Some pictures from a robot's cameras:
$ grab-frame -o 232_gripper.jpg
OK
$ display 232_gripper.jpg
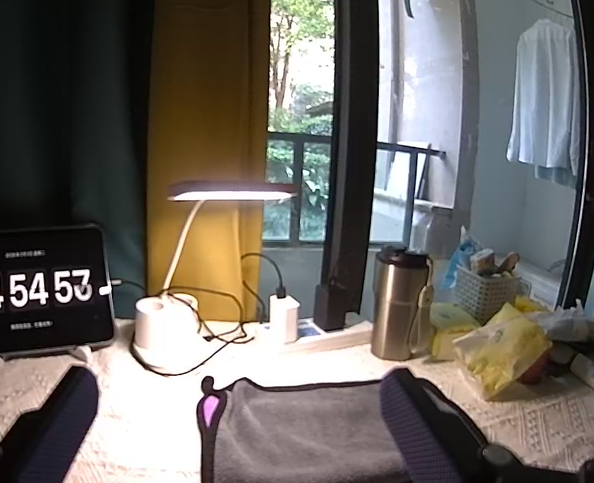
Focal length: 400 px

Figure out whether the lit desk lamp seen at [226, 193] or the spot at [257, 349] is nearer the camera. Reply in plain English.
Between the spot at [257, 349] and the lit desk lamp seen at [226, 193], the one closer to the camera is the lit desk lamp seen at [226, 193].
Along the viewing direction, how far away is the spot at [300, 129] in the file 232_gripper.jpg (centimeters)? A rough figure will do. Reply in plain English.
The spot at [300, 129] in the file 232_gripper.jpg lies at roughly 211 cm from the camera.
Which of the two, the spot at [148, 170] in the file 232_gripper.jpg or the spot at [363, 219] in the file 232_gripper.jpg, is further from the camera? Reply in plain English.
Of the spot at [148, 170] in the file 232_gripper.jpg and the spot at [363, 219] in the file 232_gripper.jpg, the camera is farther from the spot at [363, 219] in the file 232_gripper.jpg.
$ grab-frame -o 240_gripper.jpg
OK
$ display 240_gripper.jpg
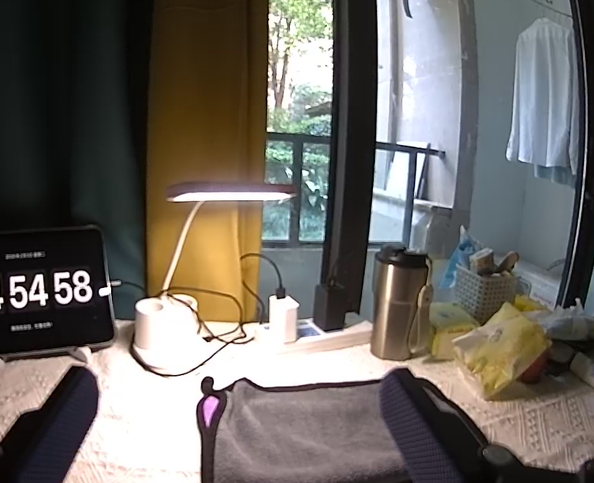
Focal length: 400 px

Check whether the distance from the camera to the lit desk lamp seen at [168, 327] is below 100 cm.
yes
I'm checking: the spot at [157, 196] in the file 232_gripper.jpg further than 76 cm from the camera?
no
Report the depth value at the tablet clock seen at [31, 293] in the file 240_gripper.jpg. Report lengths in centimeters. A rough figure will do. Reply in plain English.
The distance between the camera and the tablet clock seen at [31, 293] in the file 240_gripper.jpg comes out to 47 cm.
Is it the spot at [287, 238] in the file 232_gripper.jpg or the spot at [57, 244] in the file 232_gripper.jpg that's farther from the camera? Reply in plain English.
Between the spot at [287, 238] in the file 232_gripper.jpg and the spot at [57, 244] in the file 232_gripper.jpg, the greater distance from the camera belongs to the spot at [287, 238] in the file 232_gripper.jpg.
